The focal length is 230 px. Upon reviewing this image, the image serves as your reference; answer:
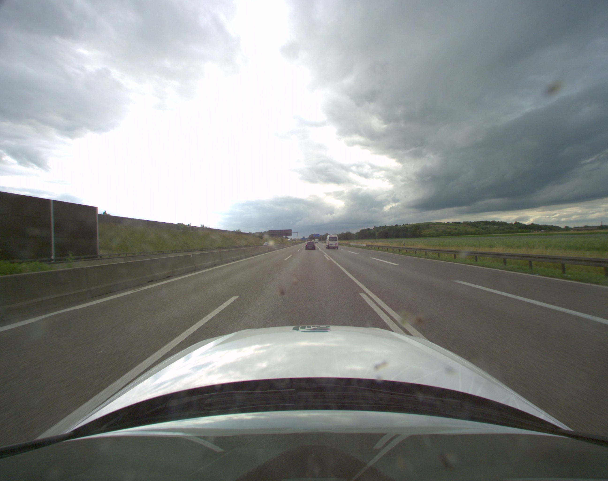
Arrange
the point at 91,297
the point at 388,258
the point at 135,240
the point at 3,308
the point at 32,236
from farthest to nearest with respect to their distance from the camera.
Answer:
the point at 135,240
the point at 32,236
the point at 388,258
the point at 91,297
the point at 3,308

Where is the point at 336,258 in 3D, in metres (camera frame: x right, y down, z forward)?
(2.48, 1.71, 20.12)

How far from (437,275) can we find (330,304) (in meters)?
6.47

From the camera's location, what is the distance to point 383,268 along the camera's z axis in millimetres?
12778

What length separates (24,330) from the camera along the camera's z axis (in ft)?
13.9

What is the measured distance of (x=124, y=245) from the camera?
131ft

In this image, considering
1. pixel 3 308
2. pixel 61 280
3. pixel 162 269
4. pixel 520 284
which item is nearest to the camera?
pixel 3 308

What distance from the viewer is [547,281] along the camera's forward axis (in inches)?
317

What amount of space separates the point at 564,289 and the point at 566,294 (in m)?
1.04

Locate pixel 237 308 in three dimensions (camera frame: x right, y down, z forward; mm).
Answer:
(-1646, 1590, 5292)

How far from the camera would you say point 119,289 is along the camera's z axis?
7608 mm

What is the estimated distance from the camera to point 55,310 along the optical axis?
18.2 ft

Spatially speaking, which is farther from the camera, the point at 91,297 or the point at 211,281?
the point at 211,281

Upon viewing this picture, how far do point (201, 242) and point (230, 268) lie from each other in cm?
6100

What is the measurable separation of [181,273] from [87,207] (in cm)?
2726

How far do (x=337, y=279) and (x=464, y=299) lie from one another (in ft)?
14.0

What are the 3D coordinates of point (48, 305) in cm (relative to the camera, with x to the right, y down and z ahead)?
(-631, 159, 553)

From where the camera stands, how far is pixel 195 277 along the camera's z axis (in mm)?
10391

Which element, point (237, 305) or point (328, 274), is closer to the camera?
point (237, 305)

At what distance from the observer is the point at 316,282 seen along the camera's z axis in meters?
8.57

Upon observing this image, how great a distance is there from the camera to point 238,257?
66.4ft

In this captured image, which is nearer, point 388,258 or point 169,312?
point 169,312

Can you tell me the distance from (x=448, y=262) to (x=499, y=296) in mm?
9818
